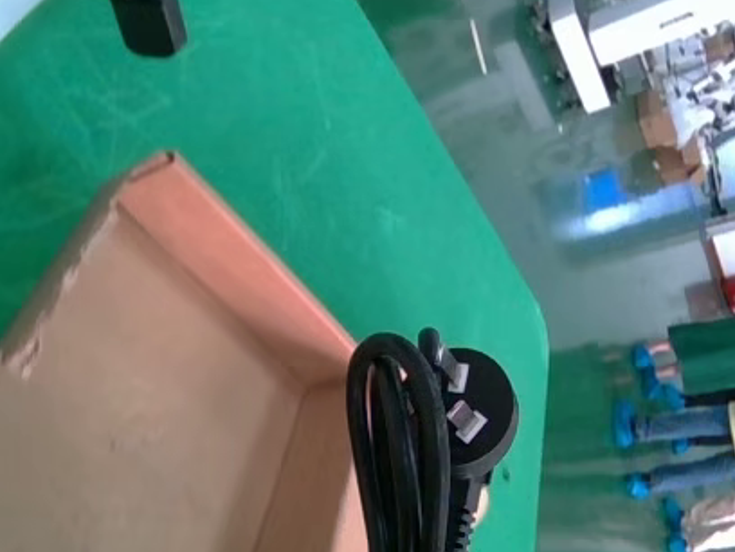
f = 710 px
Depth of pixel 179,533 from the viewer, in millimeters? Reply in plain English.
The distance from the camera to pixel 179,533 is 335 mm.
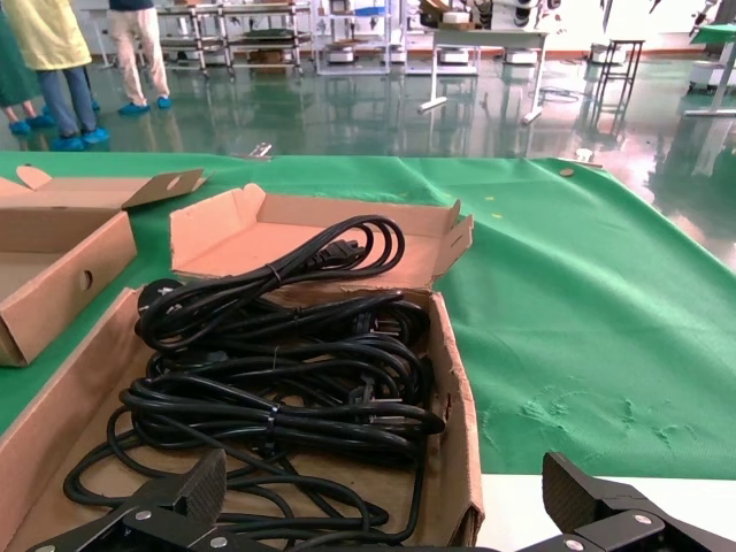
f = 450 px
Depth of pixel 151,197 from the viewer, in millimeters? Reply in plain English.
The distance from the camera to pixel 151,197 is 504 mm.
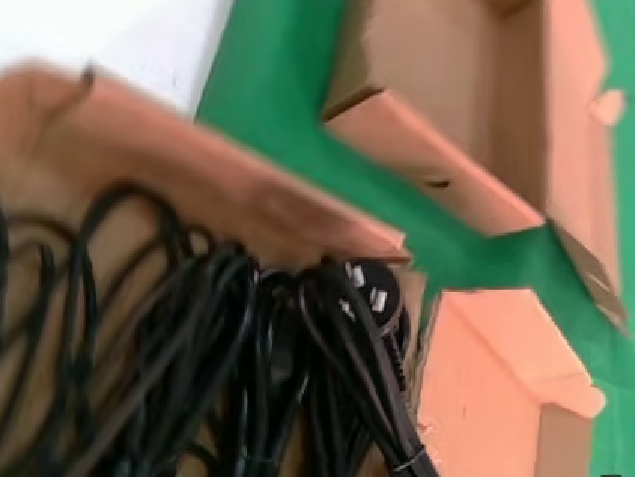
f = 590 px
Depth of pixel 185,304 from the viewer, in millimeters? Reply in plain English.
The distance from the camera to pixel 185,304 is 249 mm.
